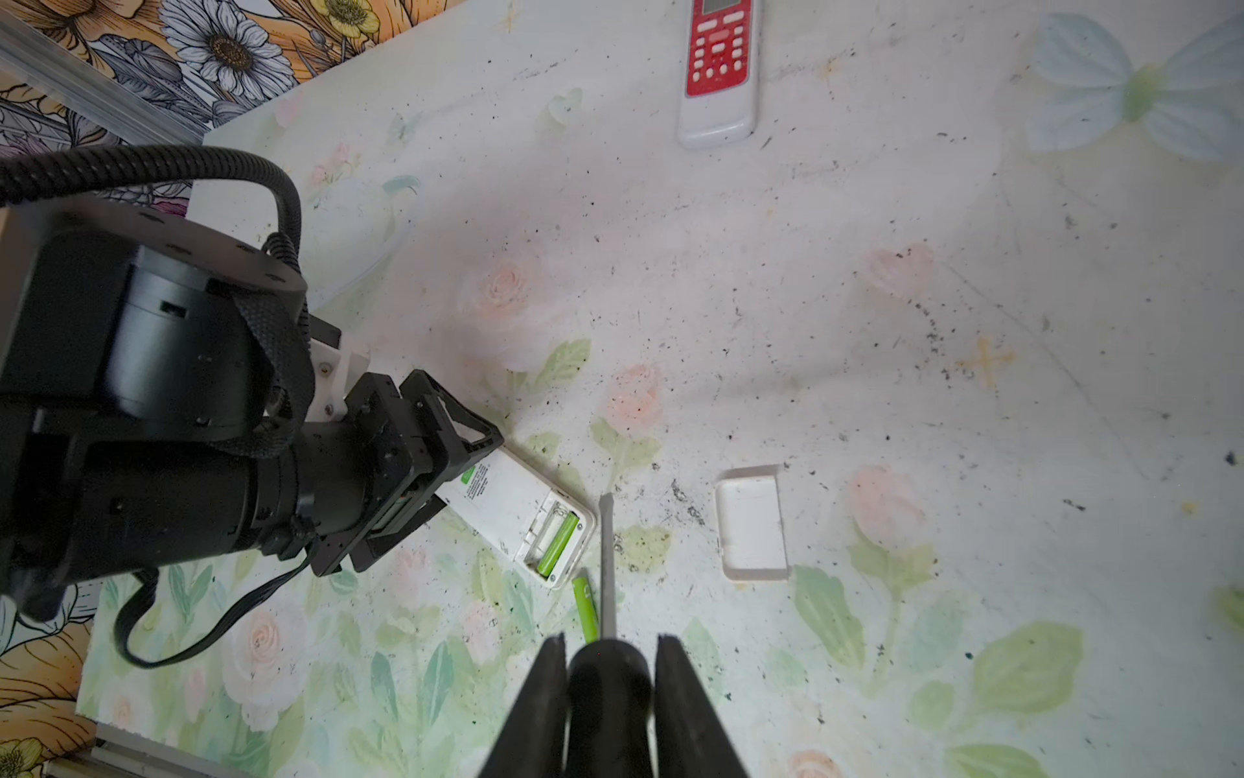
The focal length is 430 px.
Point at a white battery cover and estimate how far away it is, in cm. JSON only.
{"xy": [752, 522], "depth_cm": 25.9}
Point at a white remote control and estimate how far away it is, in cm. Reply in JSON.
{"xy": [512, 501], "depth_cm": 30.3}
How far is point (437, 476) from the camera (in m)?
0.233
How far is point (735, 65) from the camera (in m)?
0.304
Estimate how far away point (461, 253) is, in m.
0.393
